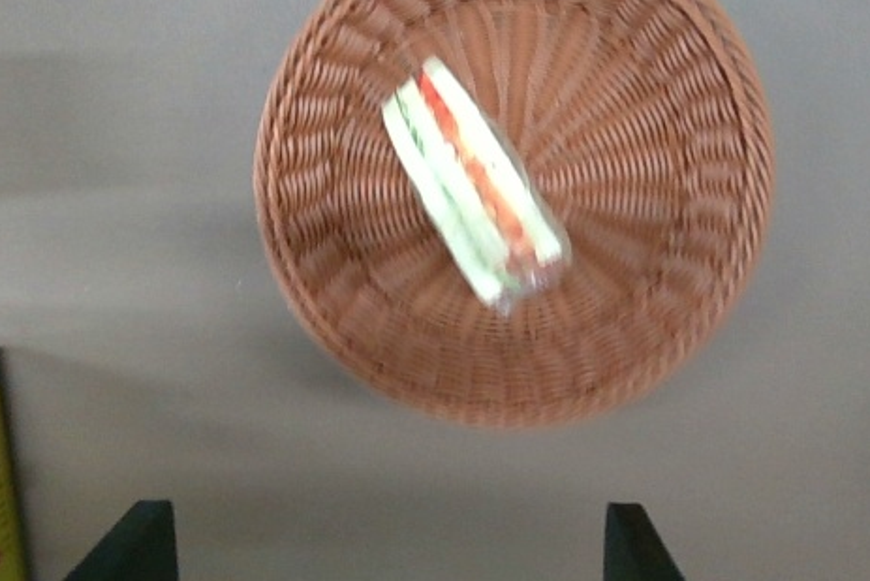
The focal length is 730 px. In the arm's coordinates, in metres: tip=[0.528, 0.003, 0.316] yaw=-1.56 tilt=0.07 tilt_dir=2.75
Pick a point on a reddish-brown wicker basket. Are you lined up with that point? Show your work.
Reddish-brown wicker basket: pixel (615, 72)
Going straight down, the gripper lands at: (442, 248)
Gap right in the image ≈ 0.104 m
Gap up in the image ≈ 0.107 m
Image right, in the arm's axes = (cos(yaw), sin(yaw)) = (cos(-1.56), sin(-1.56)) = (0.011, -1.000)
Image up, in the arm's axes = (-sin(yaw), cos(yaw)) = (1.000, 0.011)
Move = gap right × image right + gap up × image up = 0.104 × (0.011, -1.000) + 0.107 × (1.000, 0.011) = (0.108, -0.103) m
New position = tip + move = (0.528, 0.003) + (0.108, -0.103) = (0.636, -0.100) m
Length of the move = √(0.108² + (-0.103)²) = 0.149 m
Lined up (within 0.02 m)? 0.149 ≥ 0.02, so no
